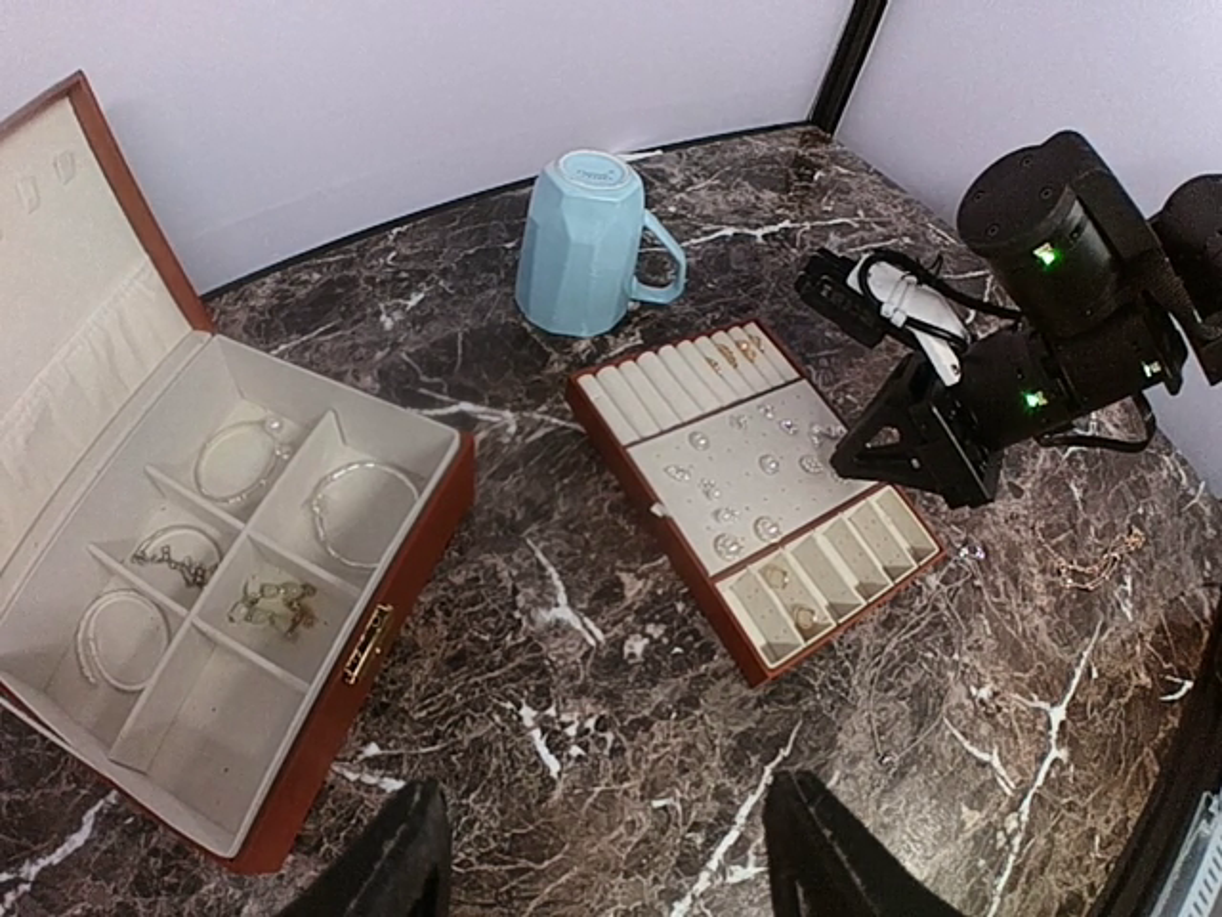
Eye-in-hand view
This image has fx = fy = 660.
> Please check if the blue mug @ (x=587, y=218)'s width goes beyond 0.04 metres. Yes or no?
yes
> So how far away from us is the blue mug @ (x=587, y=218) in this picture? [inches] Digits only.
14.8
